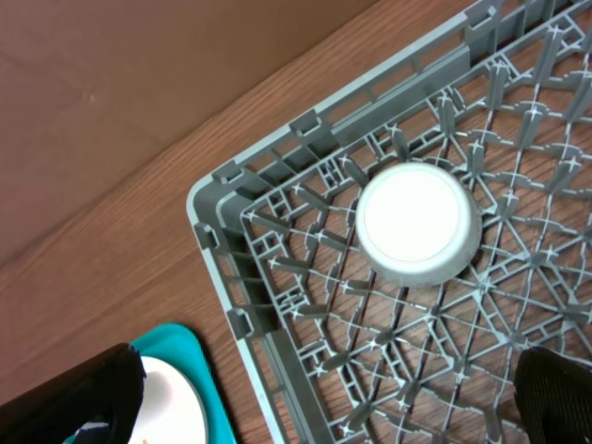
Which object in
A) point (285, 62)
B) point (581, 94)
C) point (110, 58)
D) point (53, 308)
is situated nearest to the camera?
point (581, 94)

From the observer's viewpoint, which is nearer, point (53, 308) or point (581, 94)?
point (581, 94)

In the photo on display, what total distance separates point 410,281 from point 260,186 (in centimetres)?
20.7

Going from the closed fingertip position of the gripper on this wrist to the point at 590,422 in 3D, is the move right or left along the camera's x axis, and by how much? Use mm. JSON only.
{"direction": "right", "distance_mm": 44}

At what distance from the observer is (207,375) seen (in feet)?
1.563

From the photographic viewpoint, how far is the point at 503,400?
35.5 cm

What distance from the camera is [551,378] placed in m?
0.077

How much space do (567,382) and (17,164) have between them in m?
0.586

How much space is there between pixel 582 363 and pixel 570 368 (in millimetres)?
336

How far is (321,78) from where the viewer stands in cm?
50.5

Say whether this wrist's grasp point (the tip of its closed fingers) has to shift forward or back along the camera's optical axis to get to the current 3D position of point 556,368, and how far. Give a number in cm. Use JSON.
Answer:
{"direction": "back", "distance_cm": 1.9}

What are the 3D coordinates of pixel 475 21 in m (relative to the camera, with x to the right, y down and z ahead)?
(0.166, -0.186, 0.355)

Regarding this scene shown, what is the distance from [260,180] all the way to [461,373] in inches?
11.32

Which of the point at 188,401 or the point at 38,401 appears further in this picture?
the point at 188,401

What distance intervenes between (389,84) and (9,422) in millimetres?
399

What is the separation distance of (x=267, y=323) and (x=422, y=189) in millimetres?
211

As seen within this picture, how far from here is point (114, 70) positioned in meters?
0.441

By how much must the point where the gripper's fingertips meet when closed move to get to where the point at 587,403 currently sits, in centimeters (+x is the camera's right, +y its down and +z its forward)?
(4.4, -0.2, -2.9)

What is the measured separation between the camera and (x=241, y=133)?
21.15 inches

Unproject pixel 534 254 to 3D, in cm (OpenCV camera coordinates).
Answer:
(22.2, 3.0, 35.4)

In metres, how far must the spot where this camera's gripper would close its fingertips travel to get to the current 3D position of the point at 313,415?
0.338

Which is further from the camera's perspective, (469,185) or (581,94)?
(469,185)

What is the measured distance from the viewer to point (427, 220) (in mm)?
328

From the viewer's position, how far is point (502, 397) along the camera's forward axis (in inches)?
14.02

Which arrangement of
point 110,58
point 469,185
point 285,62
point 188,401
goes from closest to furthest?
point 469,185, point 110,58, point 188,401, point 285,62

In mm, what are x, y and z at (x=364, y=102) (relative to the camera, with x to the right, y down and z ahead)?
(71, -122, 406)

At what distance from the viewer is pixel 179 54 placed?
0.454 m
